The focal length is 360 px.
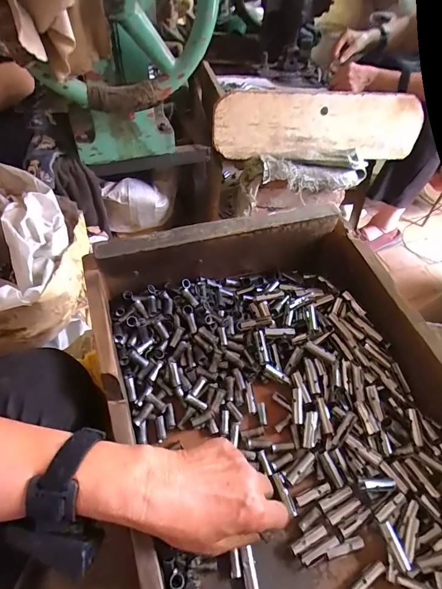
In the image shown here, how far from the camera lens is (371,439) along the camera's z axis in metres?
0.376

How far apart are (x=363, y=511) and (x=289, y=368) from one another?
157 mm

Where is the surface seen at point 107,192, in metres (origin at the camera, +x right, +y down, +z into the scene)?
(-0.302, -0.273, 0.964)

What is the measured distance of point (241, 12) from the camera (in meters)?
1.791

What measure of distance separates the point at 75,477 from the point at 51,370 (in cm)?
12.1

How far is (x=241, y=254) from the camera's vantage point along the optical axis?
48.6 centimetres

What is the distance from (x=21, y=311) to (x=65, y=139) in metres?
0.562

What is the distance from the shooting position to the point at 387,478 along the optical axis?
0.356 meters

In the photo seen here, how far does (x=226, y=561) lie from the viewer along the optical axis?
326 mm

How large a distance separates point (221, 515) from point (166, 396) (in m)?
0.155

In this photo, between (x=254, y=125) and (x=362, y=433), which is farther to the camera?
(x=254, y=125)

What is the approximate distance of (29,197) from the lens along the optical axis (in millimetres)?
632

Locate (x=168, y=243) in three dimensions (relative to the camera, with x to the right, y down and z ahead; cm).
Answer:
(-5.9, -5.7, 40.6)

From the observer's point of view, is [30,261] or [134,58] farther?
[134,58]

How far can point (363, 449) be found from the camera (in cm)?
36.6

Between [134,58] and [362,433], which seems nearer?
[362,433]

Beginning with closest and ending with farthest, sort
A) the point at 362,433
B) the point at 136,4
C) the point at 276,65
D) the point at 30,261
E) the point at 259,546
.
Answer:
1. the point at 259,546
2. the point at 362,433
3. the point at 30,261
4. the point at 136,4
5. the point at 276,65

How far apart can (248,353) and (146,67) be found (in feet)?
2.335

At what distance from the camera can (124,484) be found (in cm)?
26.8

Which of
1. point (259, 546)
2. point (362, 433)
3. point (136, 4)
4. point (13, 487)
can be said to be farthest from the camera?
point (136, 4)

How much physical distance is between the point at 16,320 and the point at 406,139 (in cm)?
101.4

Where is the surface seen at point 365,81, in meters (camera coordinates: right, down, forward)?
(0.423, -0.622, 1.056)

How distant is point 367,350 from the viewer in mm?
416
